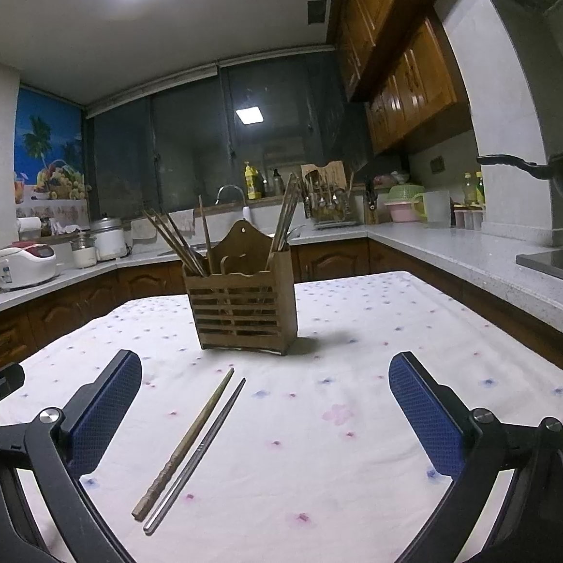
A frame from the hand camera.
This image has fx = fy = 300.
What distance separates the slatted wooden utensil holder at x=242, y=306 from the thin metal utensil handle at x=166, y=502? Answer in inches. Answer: 10.8
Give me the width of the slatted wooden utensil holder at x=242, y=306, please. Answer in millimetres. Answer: 154
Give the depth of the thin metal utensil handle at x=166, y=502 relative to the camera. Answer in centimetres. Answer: 15.6
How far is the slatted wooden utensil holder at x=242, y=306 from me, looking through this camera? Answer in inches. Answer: 15.8
